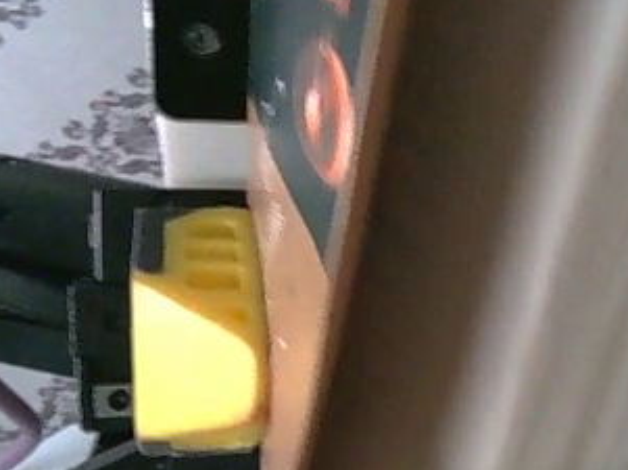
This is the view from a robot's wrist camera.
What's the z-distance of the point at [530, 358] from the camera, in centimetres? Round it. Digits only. 7
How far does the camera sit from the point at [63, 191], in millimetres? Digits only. 292
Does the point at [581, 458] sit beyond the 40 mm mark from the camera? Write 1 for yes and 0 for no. 1
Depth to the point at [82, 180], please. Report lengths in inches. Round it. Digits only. 12
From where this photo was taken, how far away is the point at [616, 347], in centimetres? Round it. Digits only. 7
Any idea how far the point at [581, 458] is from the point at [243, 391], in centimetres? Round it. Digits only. 8
